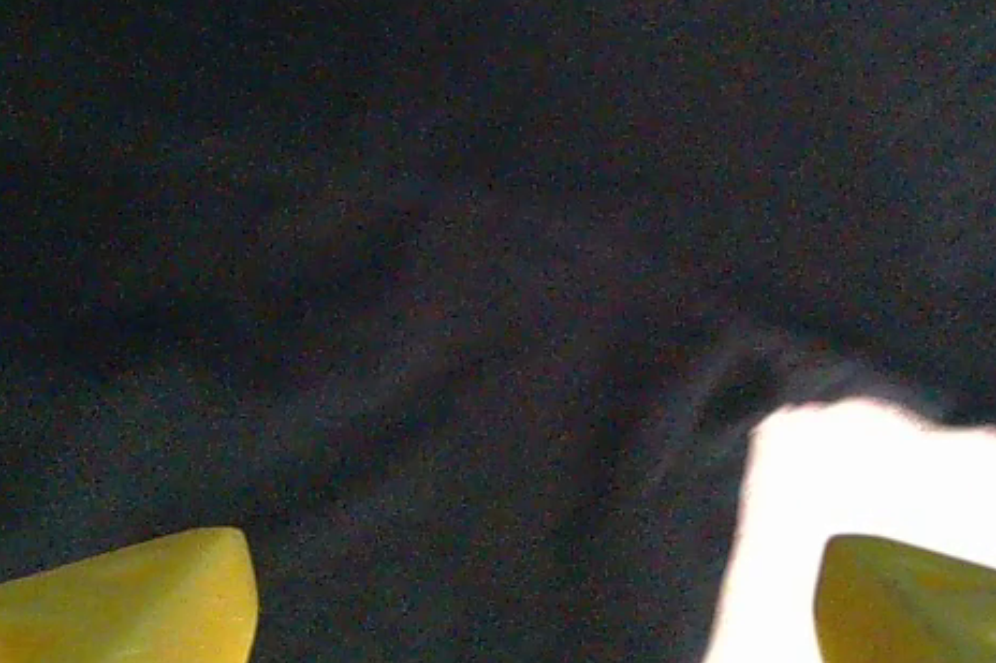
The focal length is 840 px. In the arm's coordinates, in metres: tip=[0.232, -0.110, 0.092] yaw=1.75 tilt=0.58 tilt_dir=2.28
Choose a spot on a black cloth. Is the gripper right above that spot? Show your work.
Black cloth: pixel (372, 159)
Going straight down, the gripper lands at: (336, 377)
Gap right in the image ≈ 0.008 m
Gap up in the image ≈ 0.041 m
Image right, in the arm's axes = (cos(yaw), sin(yaw)) = (cos(1.75), sin(1.75)) = (-0.178, 0.984)
Image up, in the arm's axes = (-sin(yaw), cos(yaw)) = (-0.984, -0.178)
Move = gap right × image right + gap up × image up = 0.008 × (-0.178, 0.984) + 0.041 × (-0.984, -0.178) = (-0.042, 0.001) m
Target = tip + move = (0.232, -0.110) + (-0.042, 0.001) = (0.190, -0.109) m
Distance to move = √((-0.042)² + 0.001²) = 0.042 m
Lined up (within 0.02 m)? 0.042 ≥ 0.02, so no
